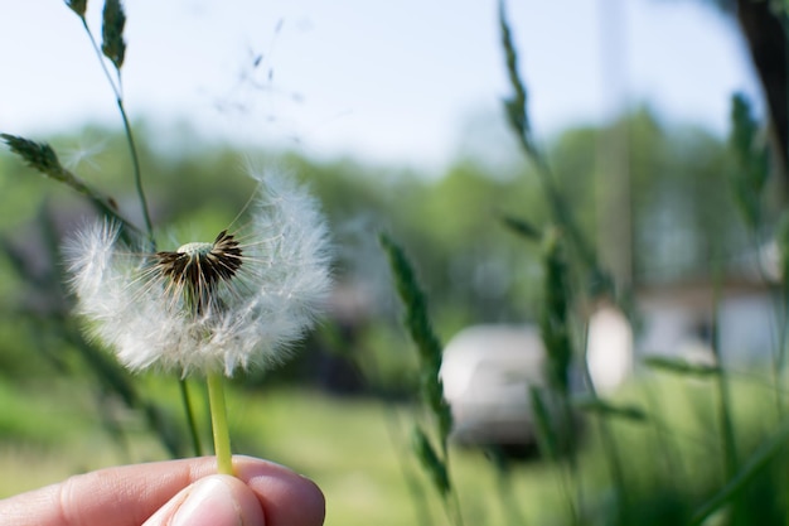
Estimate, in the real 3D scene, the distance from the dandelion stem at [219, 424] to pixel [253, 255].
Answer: about 45 millimetres
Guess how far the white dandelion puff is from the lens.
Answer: about 224 millimetres
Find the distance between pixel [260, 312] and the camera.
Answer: about 231 millimetres
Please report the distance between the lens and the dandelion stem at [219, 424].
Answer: about 204 millimetres
